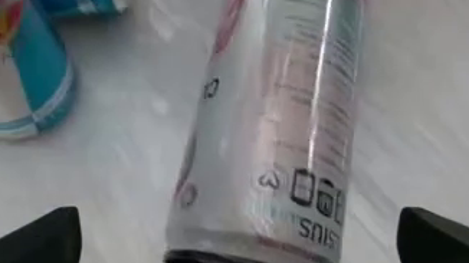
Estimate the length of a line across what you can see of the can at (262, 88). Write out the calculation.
Physical span ≈ 5.0 cm
Opposite edges: (205, 81), (354, 100)
Apparent span = √((354 - 205)² + (100 - 81)²) = 150 px
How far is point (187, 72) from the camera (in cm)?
22.1
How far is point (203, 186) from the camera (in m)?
0.141
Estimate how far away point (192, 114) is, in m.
0.212
